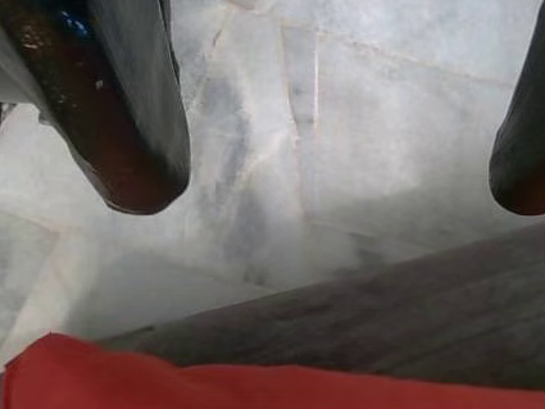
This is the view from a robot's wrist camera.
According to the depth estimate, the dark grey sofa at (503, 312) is 27.3 cm from the camera.
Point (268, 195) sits 63.2 cm from the camera.
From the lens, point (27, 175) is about 61.8 cm away.
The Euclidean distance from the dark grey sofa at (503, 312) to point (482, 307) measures 1.1 cm.
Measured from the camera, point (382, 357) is 25.5 cm away.
